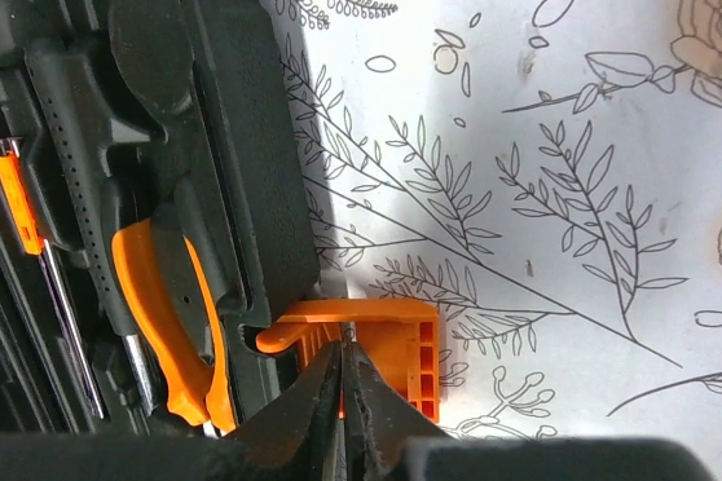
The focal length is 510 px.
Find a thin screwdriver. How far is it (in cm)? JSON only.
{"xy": [22, 203], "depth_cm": 14.4}
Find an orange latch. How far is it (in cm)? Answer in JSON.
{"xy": [404, 345], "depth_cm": 14.1}
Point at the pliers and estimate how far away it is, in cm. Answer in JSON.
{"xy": [152, 307], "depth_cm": 13.7}
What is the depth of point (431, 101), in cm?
11.7
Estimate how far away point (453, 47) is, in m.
0.110
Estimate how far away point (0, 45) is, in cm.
12.7
